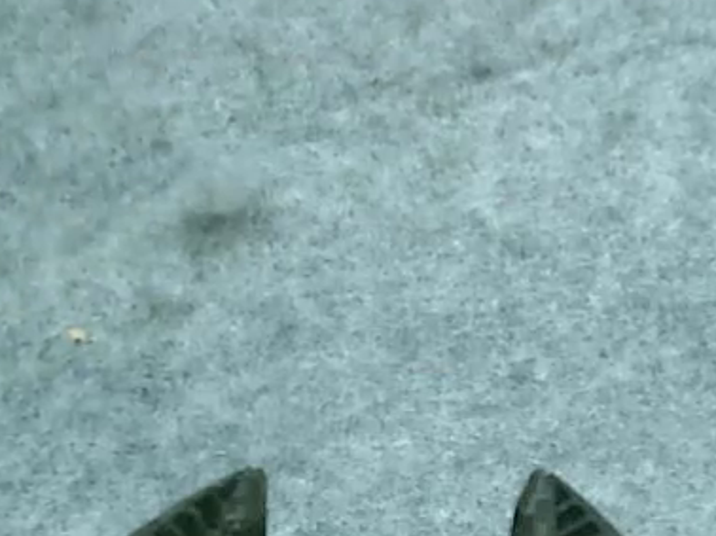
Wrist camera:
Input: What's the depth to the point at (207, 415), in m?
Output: 0.170 meters
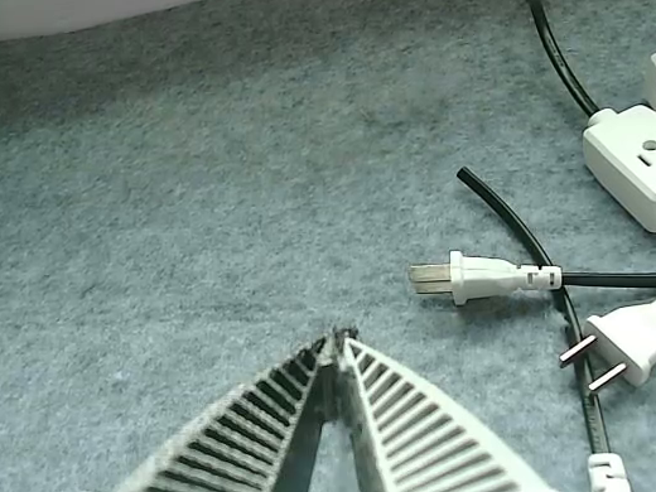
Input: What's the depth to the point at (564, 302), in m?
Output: 0.197 meters
